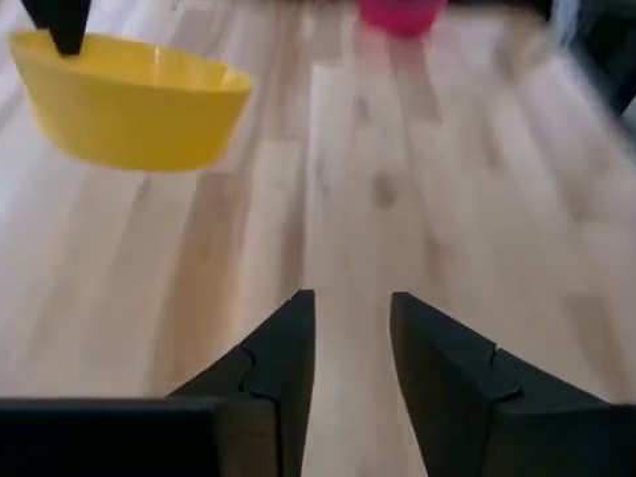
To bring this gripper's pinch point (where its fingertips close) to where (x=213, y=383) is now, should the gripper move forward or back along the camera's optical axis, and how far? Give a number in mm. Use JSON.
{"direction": "back", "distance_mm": 47}

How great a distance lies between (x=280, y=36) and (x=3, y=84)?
27.1 cm

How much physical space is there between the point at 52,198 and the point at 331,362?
234 mm

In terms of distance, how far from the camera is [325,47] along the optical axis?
1.498ft

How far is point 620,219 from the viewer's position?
31.9cm

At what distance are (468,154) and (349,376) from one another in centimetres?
21.9

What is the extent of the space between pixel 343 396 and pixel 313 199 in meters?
0.146

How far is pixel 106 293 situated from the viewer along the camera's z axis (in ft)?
0.858

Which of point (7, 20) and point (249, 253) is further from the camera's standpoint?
point (7, 20)

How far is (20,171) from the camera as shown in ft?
1.063

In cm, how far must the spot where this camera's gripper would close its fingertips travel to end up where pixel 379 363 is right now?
14.4

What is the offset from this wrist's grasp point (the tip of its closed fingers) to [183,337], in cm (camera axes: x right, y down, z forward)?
(-8.7, 3.7, 13.7)

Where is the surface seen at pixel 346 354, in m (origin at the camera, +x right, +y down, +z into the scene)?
(0.016, 0.066, 0.244)

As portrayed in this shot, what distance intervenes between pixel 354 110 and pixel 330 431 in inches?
10.82

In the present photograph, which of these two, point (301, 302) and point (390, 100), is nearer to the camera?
point (301, 302)

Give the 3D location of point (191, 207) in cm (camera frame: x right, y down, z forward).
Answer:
(-9.1, -2.2, 30.9)

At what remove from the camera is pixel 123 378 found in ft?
0.754

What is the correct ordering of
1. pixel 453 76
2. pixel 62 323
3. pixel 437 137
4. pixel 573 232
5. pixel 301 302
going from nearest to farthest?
pixel 301 302 → pixel 62 323 → pixel 573 232 → pixel 437 137 → pixel 453 76

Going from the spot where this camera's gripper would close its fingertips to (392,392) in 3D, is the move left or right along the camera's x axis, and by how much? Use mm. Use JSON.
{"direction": "right", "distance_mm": 31}

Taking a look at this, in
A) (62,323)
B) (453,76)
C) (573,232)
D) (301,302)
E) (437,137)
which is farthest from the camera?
(453,76)

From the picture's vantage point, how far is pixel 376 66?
1.431ft

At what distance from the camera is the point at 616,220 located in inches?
12.53

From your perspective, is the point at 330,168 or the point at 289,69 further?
the point at 289,69

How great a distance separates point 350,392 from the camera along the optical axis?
230mm

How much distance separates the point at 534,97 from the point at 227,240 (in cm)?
32.9

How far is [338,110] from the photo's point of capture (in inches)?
15.25

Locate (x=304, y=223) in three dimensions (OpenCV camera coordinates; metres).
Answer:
(-0.010, -0.011, 0.304)
